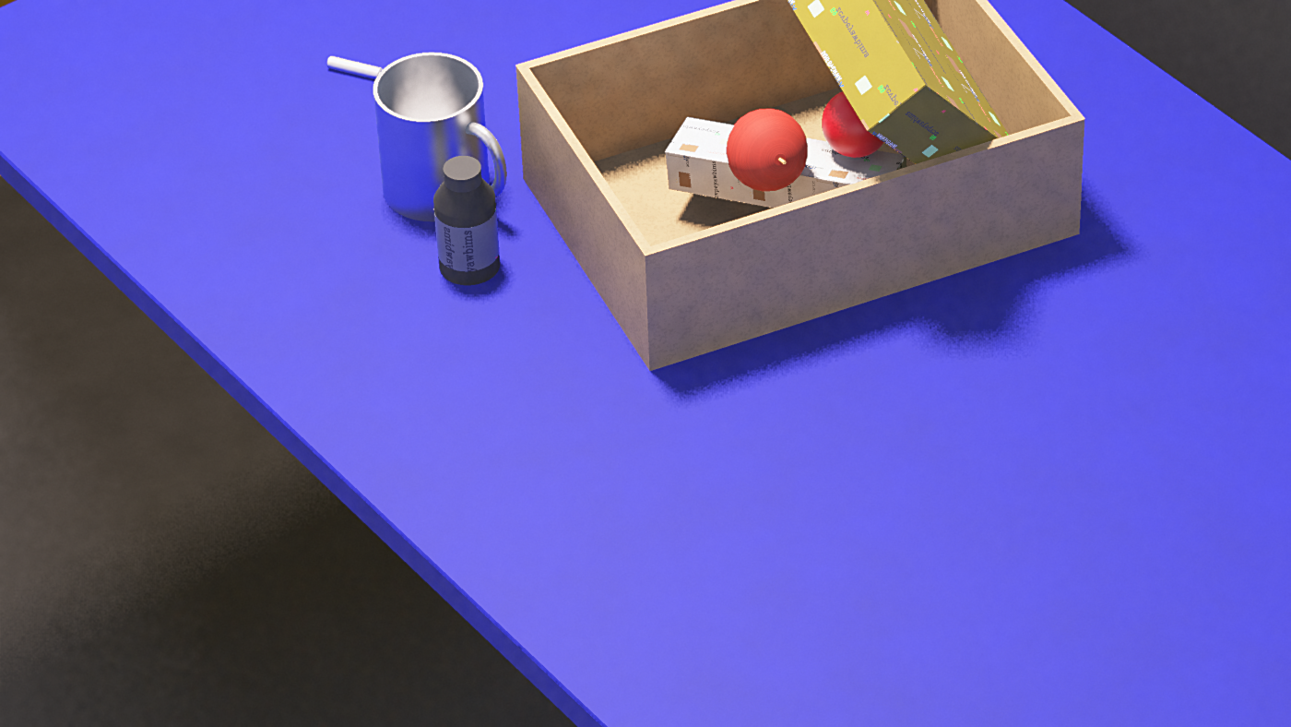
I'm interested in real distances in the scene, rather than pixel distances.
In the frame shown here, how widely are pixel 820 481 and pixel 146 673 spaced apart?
1144mm

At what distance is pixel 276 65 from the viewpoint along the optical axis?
11.974ft

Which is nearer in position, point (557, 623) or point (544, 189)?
point (557, 623)

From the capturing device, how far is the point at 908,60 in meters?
3.275

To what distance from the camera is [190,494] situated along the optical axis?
14.345 feet

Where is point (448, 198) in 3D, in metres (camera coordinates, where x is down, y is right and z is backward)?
(-0.130, -0.156, -3.384)

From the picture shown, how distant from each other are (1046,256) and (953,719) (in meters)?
0.512

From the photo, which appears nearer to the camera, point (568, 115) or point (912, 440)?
point (912, 440)

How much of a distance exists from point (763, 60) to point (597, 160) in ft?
0.528

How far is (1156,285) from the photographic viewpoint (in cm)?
340.6

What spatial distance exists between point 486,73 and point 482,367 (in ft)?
1.217

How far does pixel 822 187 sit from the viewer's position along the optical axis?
3.401 metres

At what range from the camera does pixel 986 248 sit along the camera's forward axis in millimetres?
3421

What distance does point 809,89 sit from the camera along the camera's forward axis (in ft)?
11.769

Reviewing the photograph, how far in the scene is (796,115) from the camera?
3573 mm

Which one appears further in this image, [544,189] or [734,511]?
[544,189]

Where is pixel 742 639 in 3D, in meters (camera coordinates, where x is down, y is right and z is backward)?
(0.203, 0.071, -3.132)
